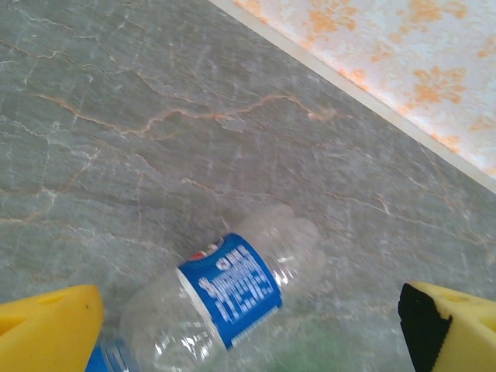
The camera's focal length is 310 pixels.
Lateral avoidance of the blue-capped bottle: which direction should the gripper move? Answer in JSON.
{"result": "right"}
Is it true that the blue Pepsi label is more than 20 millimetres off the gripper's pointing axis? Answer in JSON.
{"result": true}
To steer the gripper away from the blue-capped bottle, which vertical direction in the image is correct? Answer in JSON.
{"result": "up"}
